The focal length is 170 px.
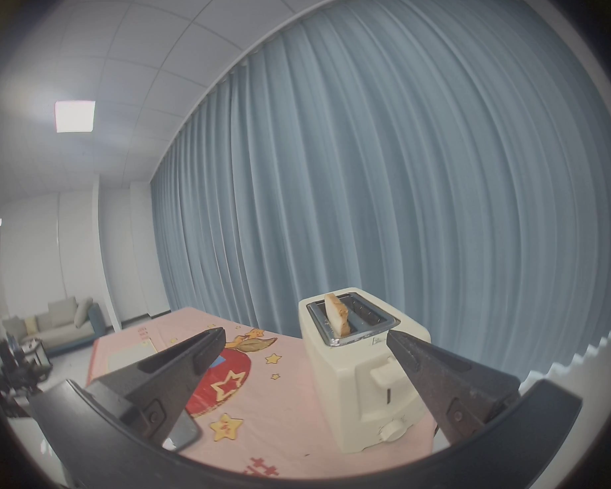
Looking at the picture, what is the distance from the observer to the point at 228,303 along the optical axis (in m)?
1.477

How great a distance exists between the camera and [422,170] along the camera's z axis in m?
0.633

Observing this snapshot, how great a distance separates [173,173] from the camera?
2.003m

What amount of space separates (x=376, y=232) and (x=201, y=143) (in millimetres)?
1918

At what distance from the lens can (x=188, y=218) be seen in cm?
177.2

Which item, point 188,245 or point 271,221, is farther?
point 188,245

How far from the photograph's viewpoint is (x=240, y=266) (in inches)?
50.40

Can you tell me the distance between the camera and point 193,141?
161.9 centimetres

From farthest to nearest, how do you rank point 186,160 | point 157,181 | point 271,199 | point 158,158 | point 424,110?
point 157,181 → point 158,158 → point 186,160 → point 271,199 → point 424,110

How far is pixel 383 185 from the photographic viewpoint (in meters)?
0.714

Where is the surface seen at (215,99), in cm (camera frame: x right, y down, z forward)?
(-93.3, -150.1, 133.4)

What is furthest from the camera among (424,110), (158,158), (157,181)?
(157,181)

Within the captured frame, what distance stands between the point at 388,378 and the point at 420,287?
736mm

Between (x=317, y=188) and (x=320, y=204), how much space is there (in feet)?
0.288

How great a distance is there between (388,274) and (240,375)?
2.360 ft

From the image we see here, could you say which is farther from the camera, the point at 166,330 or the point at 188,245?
the point at 188,245

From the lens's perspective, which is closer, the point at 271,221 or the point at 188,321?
the point at 188,321

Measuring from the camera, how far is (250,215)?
1179 mm

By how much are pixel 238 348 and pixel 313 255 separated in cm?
61.9

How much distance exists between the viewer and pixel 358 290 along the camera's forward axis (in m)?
0.331

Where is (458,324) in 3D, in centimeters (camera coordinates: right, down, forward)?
(75.7, 39.7, 62.6)

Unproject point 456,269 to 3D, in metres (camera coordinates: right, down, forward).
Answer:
(0.680, 0.110, 0.613)

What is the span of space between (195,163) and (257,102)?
1.006m
